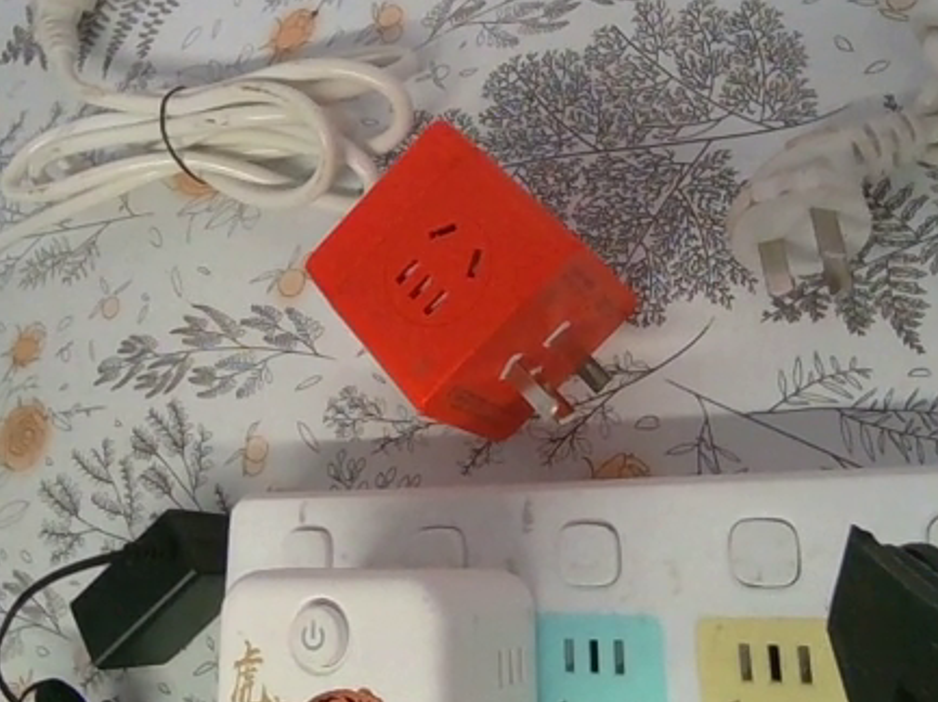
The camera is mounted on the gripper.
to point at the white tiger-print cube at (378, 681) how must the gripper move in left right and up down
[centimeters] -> Left 1.0 centimeters; down 8.2 centimeters.
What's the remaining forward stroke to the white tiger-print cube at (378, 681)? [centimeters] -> 6.2 centimeters.
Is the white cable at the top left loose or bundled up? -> Coiled and tied in a bundle.
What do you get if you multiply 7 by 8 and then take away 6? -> You get 50.
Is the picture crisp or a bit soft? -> A bit soft and grainy.
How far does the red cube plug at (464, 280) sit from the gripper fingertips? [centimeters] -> 14.6 centimeters.
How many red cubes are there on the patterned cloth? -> There is one red cube.
